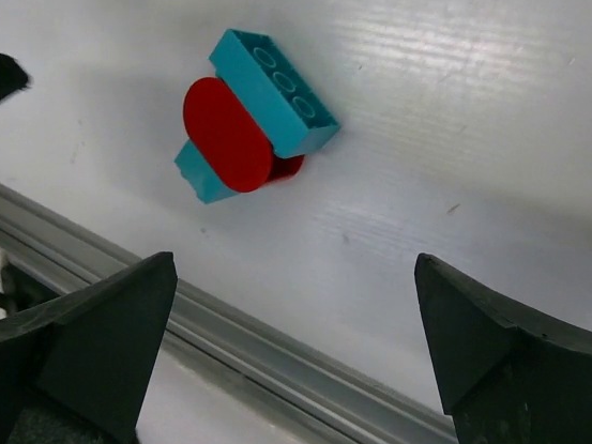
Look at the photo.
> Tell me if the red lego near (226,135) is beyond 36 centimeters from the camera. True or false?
false
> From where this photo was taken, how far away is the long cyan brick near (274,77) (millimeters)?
Roughly 194 millimeters.
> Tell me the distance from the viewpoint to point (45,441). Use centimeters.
8.2 centimeters from the camera.
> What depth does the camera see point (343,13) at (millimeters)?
Roughly 192 millimeters from the viewpoint.
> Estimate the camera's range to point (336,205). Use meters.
I'd estimate 0.220 meters.
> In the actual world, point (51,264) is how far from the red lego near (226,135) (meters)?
Around 0.300 meters, point to point.
